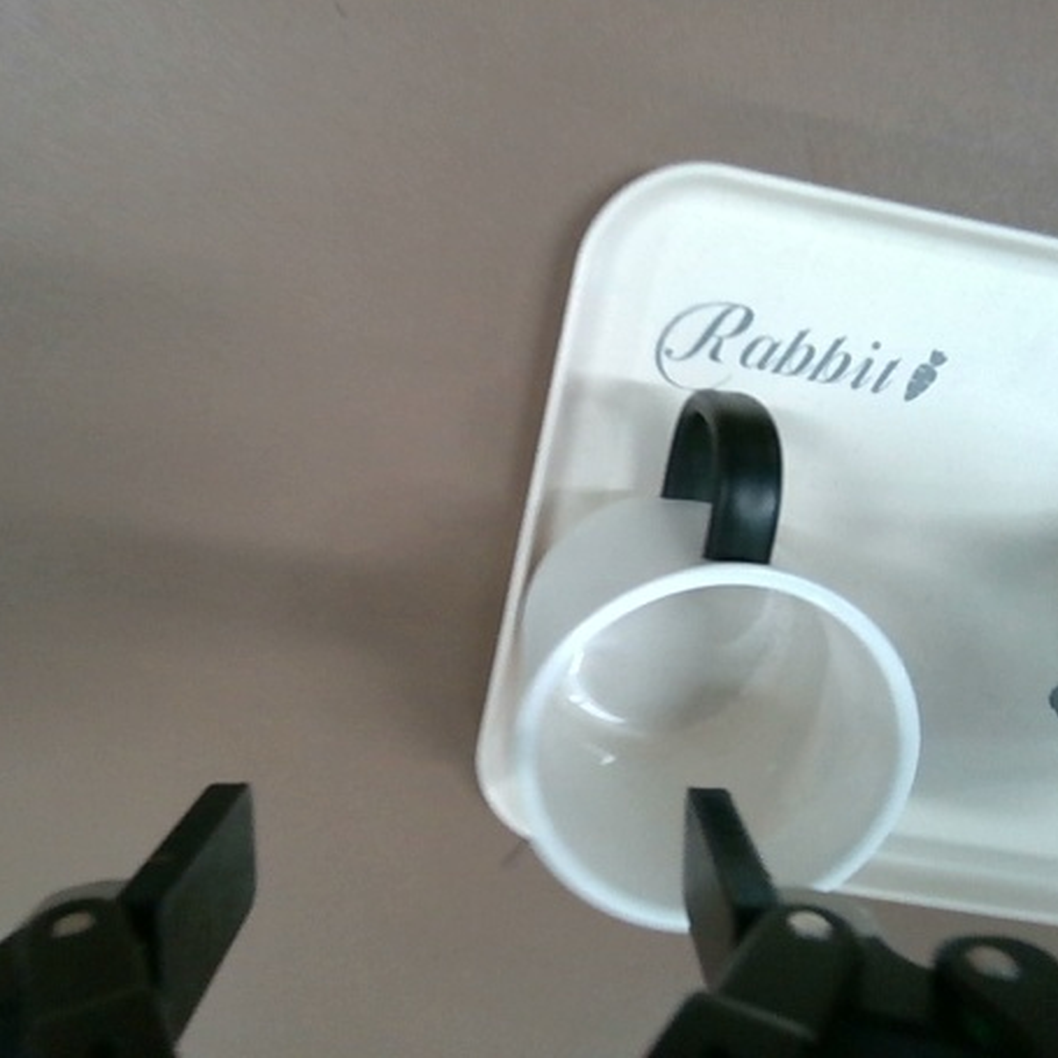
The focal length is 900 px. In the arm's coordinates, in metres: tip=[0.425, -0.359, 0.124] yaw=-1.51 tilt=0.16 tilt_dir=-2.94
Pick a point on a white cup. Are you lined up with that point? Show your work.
White cup: pixel (724, 747)
Where the gripper would land: (481, 603)
Error right in the image ≈ 0.077 m
Error up in the image ≈ -0.043 m
Image right, in the arm's axes = (cos(yaw), sin(yaw)) = (cos(-1.51), sin(-1.51)) = (0.061, -0.998)
Image up, in the arm's axes = (-sin(yaw), cos(yaw)) = (0.998, 0.061)
Move = error right * image right + error up * image up = 0.077 * (0.061, -0.998) + (-0.043) * (0.998, 0.061) = (-0.038, -0.079) m
Goal = tip + move = (0.425, -0.359) + (-0.038, -0.079) = (0.387, -0.438) m
Length of the move = sqrt((-0.038)^2 + (-0.079)^2) = 0.088 m
Lined up (within 0.02 m)? 0.088 >= 0.02, so no
